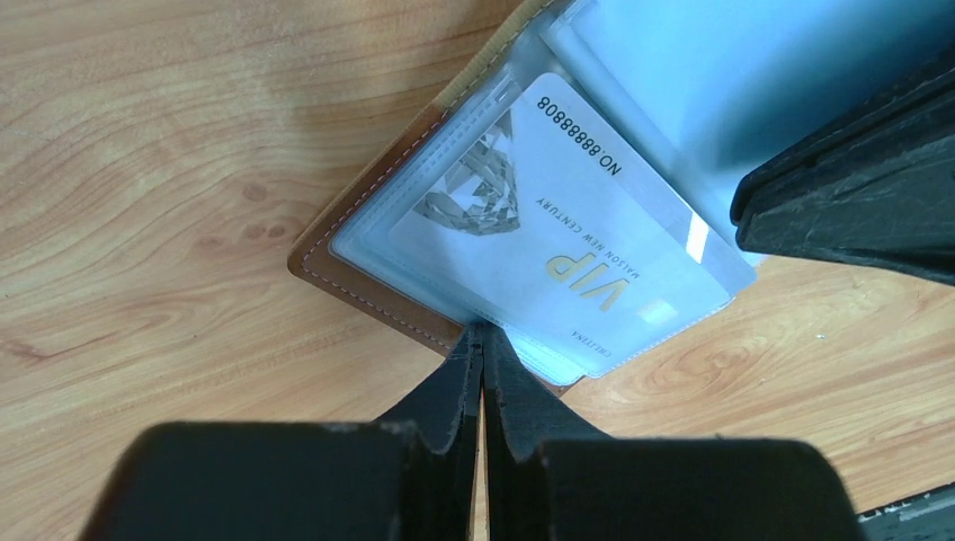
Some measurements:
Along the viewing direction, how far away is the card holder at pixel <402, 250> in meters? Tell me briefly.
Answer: Looks like 0.120 m.
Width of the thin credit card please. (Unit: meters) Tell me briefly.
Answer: Roughly 0.059 m.
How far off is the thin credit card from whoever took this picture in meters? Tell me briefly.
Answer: The depth is 0.119 m.
